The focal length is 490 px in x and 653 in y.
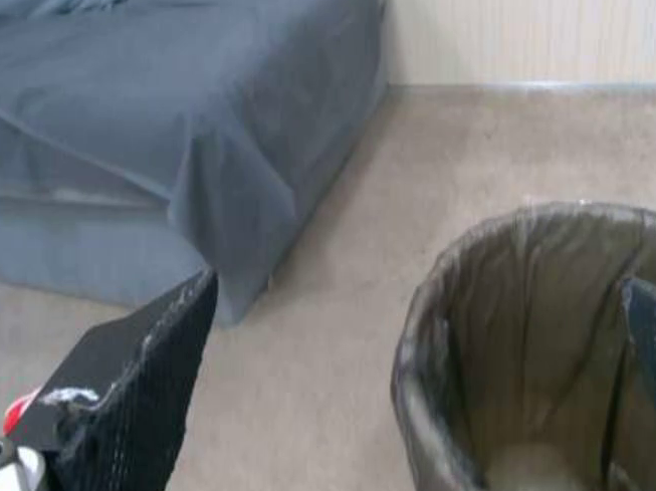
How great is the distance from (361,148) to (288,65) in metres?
0.394

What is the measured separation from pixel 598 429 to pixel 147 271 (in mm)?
697

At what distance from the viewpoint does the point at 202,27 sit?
35.59 inches

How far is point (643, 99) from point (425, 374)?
1031mm

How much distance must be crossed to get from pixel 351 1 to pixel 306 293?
18.48 inches

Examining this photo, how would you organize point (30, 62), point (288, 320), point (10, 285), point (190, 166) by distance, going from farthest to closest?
point (10, 285), point (30, 62), point (288, 320), point (190, 166)

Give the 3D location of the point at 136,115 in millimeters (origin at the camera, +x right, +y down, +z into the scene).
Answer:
(-259, -130, 703)

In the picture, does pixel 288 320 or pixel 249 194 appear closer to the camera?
pixel 249 194

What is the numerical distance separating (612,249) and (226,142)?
18.87 inches

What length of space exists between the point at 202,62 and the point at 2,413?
1.715ft

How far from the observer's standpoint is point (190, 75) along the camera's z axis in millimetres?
722

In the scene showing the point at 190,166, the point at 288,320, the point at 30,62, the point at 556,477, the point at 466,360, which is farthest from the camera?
the point at 30,62

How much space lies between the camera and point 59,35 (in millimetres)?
1049

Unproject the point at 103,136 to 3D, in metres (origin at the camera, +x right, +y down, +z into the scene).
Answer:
(-0.313, -0.114, 0.729)

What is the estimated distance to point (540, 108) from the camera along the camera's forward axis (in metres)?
1.138

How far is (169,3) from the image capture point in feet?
3.574

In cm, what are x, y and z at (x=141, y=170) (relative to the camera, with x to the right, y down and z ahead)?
(-25.8, -7.7, 71.6)

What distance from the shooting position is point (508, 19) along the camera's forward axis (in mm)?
1185

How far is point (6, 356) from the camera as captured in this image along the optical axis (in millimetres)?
906

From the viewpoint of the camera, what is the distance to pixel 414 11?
1.273 meters

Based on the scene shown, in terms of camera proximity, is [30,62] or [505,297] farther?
[30,62]

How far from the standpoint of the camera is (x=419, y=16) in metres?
1.274
